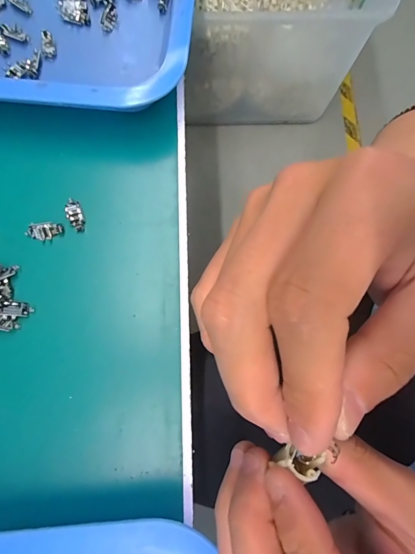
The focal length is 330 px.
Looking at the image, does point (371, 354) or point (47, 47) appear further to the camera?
point (47, 47)

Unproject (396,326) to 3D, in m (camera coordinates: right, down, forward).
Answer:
(0.059, 0.016, 0.104)

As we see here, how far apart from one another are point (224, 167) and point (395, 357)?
3.595ft

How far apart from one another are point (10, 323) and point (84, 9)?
0.278 m

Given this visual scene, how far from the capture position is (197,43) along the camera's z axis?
851mm

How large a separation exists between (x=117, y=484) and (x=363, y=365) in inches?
7.73

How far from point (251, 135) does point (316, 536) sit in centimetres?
118.3

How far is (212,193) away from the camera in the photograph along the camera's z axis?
1.137 meters

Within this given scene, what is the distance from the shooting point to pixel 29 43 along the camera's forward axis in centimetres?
28.9

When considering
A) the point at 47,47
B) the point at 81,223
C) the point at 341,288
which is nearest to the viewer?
the point at 341,288

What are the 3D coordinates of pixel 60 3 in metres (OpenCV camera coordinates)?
(-0.129, -0.239, 0.296)

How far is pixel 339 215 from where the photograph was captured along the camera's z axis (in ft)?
0.281

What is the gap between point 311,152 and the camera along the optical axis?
3.874 feet

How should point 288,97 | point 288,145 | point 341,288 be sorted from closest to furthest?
1. point 341,288
2. point 288,97
3. point 288,145

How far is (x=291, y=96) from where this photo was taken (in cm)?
105.3

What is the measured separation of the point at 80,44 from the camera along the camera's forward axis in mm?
293

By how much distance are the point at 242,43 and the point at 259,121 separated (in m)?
0.286

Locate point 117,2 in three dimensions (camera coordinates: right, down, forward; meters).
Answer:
(-0.081, -0.248, 0.305)

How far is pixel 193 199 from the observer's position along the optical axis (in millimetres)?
1130

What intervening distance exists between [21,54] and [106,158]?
12.3 centimetres

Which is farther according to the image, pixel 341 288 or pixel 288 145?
pixel 288 145

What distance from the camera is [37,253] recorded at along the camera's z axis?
24.9 cm

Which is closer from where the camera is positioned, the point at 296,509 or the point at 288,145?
the point at 296,509
